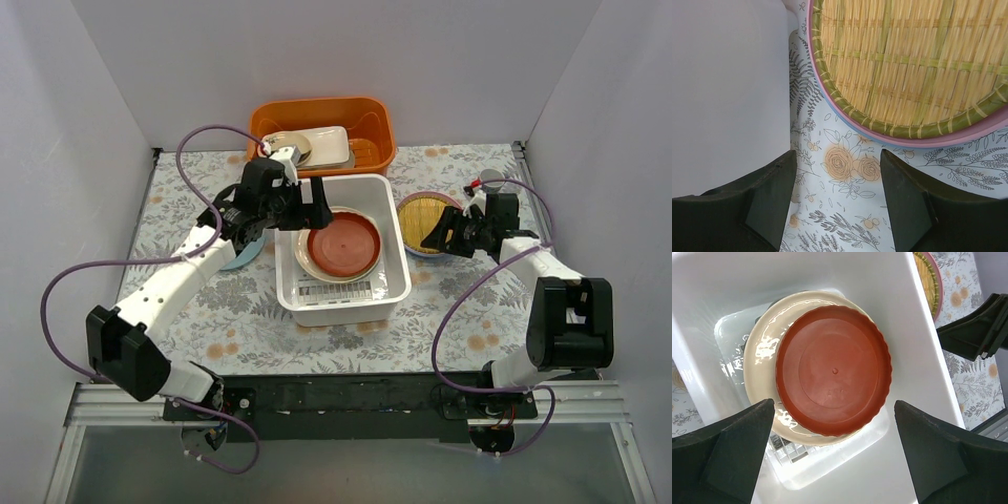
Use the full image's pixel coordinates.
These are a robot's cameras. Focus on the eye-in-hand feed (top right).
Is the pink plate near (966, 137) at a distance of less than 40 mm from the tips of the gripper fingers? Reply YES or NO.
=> NO
